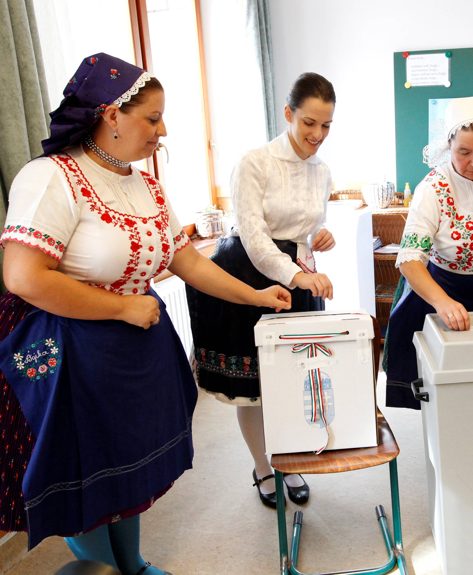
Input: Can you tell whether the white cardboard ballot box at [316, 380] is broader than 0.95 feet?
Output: Yes
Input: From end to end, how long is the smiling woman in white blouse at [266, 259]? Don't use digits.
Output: Five feet
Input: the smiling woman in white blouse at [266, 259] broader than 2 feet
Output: No
